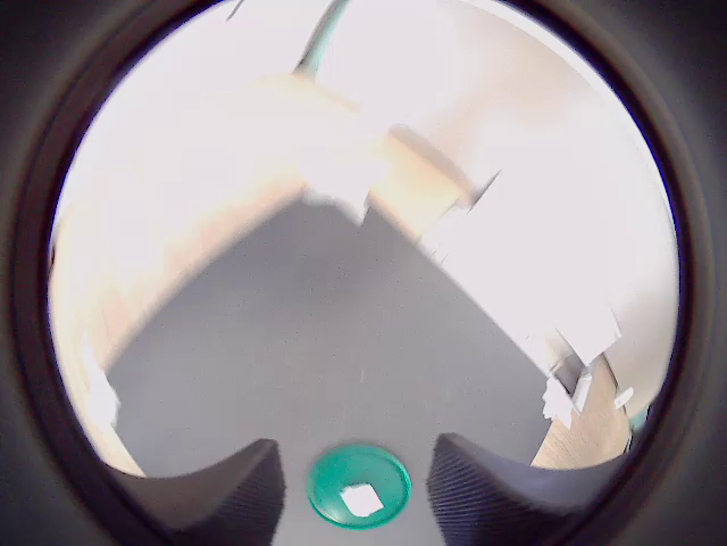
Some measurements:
For this image, determine the depth of the surface at (242,406). Report lengths in millimetres. A rough figure will do.
approximately 213 mm

For this image, determine the depth of the surface at (331,113). Report lengths in millimetres. A rough figure will do.
approximately 416 mm

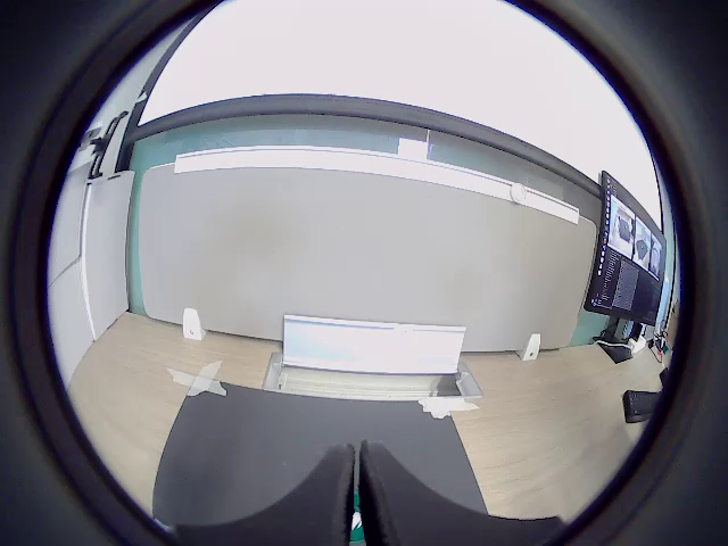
For this image, determine the depth of the surface at (305,176). Report lengths in millimetres. A rough figure will do.
approximately 453 mm

For this image, determine the depth of the surface at (155,265). Report lengths in millimetres. A rough figure will do.
approximately 480 mm

